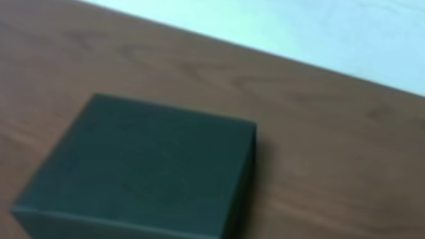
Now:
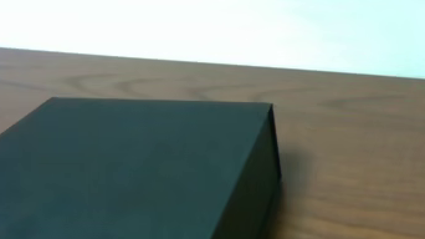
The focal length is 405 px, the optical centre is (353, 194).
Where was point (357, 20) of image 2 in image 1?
[325, 27]
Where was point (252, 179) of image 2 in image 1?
[242, 181]
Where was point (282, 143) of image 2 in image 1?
[257, 132]
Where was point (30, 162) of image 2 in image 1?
[98, 157]
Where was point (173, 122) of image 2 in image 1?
[189, 132]
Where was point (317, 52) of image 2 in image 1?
[290, 44]
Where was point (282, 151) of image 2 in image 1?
[257, 139]
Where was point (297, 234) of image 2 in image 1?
[264, 210]
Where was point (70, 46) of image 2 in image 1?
out of view
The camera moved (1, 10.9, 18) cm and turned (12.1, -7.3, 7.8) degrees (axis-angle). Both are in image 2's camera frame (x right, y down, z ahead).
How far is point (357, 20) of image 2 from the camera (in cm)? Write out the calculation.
Same point in image 1: (325, 27)
Lens distortion: small
Corrected for the turn = (325, 27) rotated by (-12.1, 7.3, -7.8) degrees = (361, 122)
Parallax in y = 122 - 20 = 102 px
Pixels from centre = 122 - 194 = -72 px
Depth = (focal length · move down - pixels from centre · move ahead) / parallax = (405 · 10.9 - (-72) · 18) / 102 = (4414.5 - (-1296)) / 102 = 5710.5 / 102 = 56.0 cm
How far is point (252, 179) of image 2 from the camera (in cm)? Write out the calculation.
Same point in image 1: (242, 181)
Lens distortion: small
Corrected for the turn = (242, 181) rotated by (-12.1, 7.3, -7.8) degrees = (299, 278)
Parallax in y = 278 - 179 = 99 px
Pixels from centre = 278 - 194 = 84 px
Depth = (focal length · move down - pixels from centre · move ahead) / parallax = (405 · 10.9 - 84 · 18) / 99 = (4414.5 - 1512) / 99 = 2902.5 / 99 = 29.3 cm
